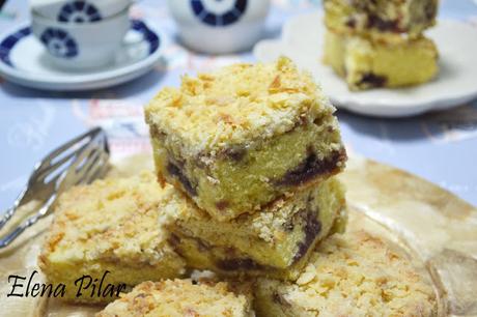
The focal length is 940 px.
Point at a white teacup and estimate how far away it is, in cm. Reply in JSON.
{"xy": [81, 40], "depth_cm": 83.2}
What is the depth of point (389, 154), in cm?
74.1
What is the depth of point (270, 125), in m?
0.526
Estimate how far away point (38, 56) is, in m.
0.870
